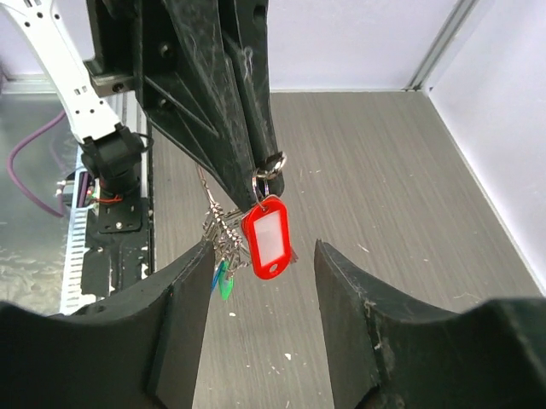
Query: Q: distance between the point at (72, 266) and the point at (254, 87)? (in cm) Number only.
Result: 51.4
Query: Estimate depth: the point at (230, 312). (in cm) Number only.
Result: 53.1
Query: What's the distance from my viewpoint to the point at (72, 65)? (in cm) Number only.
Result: 42.6
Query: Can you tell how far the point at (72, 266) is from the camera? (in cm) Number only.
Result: 53.0
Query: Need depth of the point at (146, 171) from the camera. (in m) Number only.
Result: 0.634
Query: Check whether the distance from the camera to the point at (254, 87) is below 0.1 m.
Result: no
